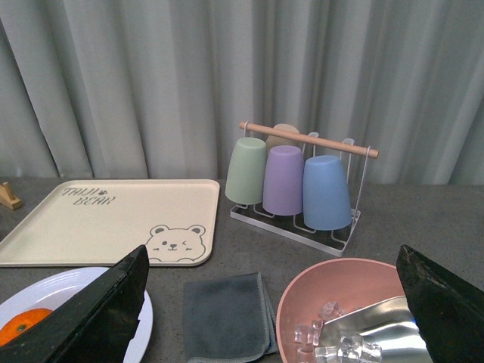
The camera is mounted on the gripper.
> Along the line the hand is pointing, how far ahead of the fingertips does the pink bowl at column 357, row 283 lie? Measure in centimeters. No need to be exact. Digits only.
19
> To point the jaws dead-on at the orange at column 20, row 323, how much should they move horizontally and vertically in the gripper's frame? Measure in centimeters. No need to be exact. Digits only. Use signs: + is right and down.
(-26, 24)
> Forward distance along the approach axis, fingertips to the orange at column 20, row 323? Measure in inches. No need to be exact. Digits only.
6
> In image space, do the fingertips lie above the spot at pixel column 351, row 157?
no
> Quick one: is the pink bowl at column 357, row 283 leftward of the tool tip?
no
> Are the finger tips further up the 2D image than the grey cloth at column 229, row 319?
yes
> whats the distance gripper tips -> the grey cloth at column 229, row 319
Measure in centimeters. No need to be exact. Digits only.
34
